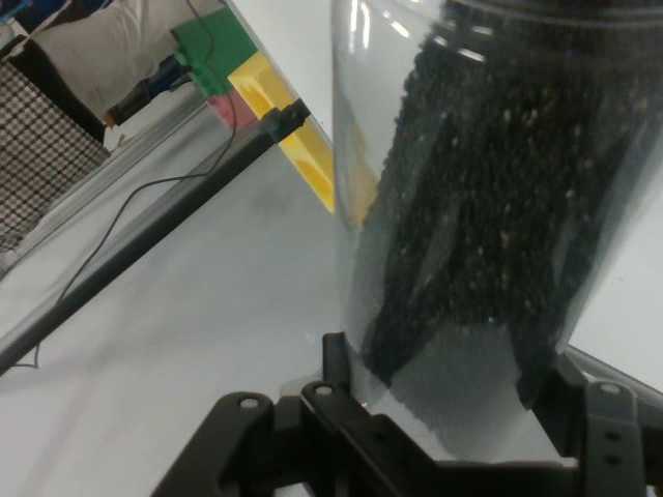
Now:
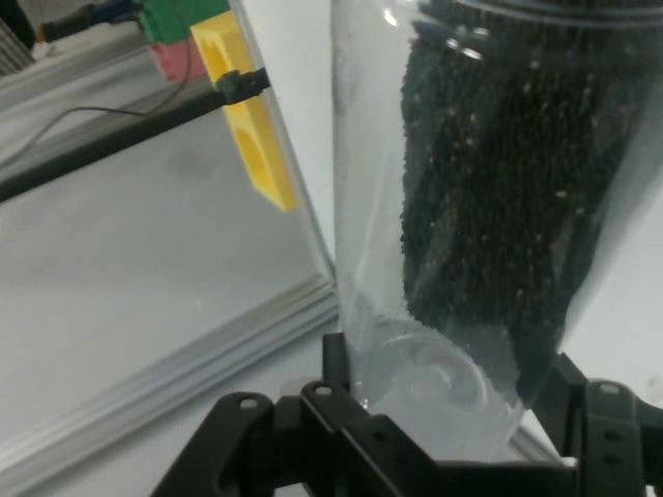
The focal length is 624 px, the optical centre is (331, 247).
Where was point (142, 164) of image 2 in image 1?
[226, 214]
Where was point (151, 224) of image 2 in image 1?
[246, 270]
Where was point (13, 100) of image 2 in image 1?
[103, 187]
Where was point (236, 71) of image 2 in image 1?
[275, 109]
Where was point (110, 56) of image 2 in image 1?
[176, 121]
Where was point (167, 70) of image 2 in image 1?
[228, 120]
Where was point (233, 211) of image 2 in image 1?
[318, 238]
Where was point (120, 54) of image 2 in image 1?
[185, 116]
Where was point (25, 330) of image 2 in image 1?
[158, 400]
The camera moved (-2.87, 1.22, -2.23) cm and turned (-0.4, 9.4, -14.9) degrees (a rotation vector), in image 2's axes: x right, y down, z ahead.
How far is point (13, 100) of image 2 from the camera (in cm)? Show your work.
Same point in image 1: (103, 187)
Lens distortion: small
With the camera's turn undone = (103, 187) rotated by (0.4, -9.4, 14.9) degrees = (6, 103)
Disparity in x = 6 - 13 = -7 px, too small to triangulate
Depth ~ 254.1 cm
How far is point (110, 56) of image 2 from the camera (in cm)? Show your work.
Same point in image 1: (176, 121)
Lens distortion: small
With the camera's turn undone = (176, 121) rotated by (0.4, -9.4, 14.9) degrees = (104, 59)
Disparity in x = 104 - 110 = -6 px, too small to triangulate
Depth ~ 278.0 cm
